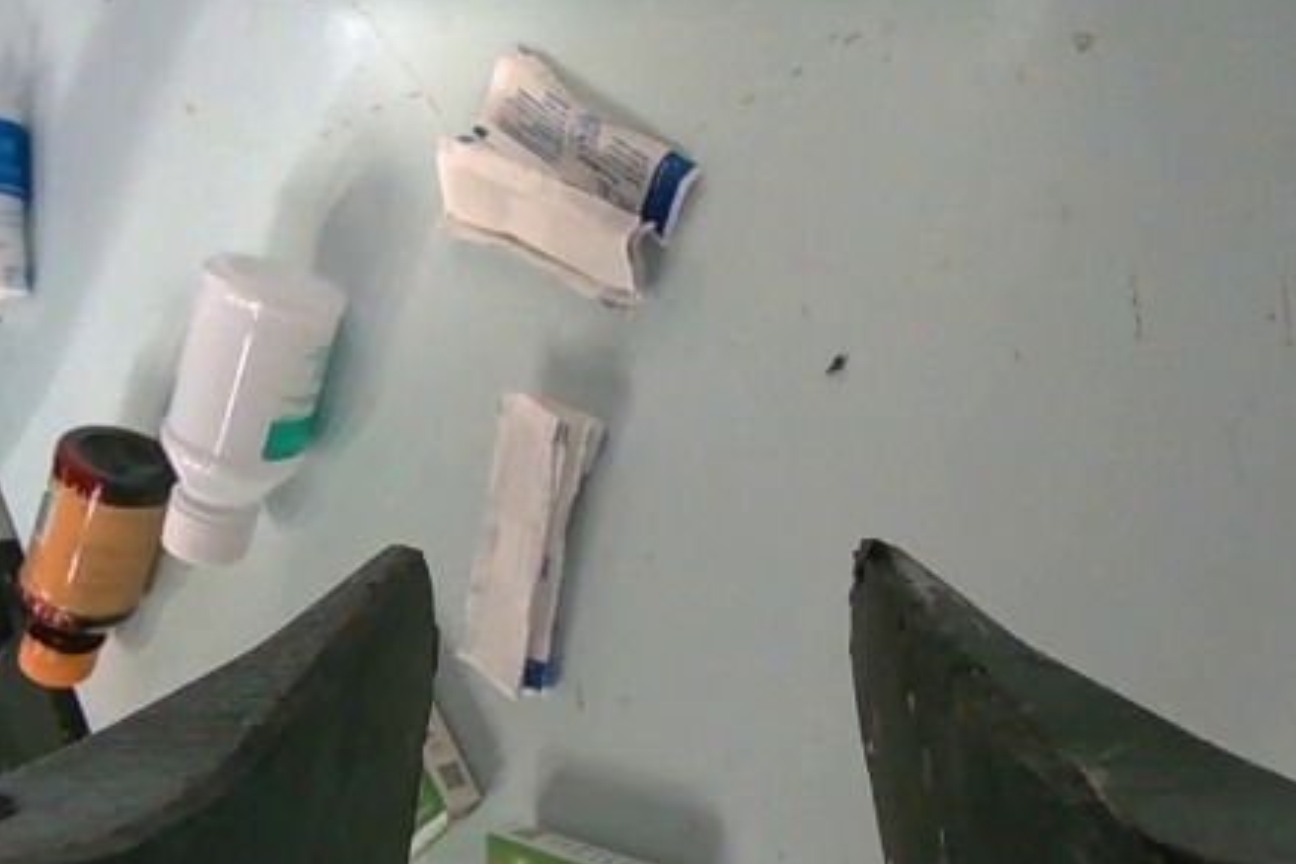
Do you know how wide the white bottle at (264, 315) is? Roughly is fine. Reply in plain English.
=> The estimated width of the white bottle at (264, 315) is 4cm.
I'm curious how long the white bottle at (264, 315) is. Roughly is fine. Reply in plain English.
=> Judging from the image, the white bottle at (264, 315) is about 10cm long.
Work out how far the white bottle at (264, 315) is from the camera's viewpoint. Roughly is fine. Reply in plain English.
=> The camera sees the white bottle at (264, 315) at a depth of 39cm.
